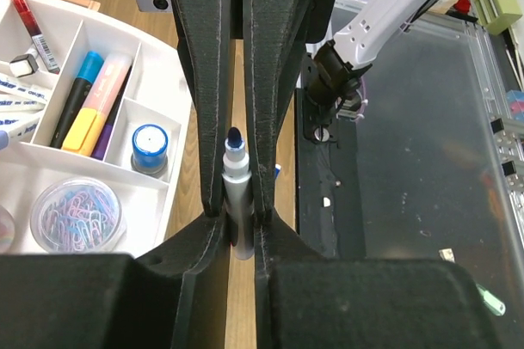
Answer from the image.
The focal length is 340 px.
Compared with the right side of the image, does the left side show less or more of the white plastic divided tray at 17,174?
More
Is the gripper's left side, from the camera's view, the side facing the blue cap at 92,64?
Yes
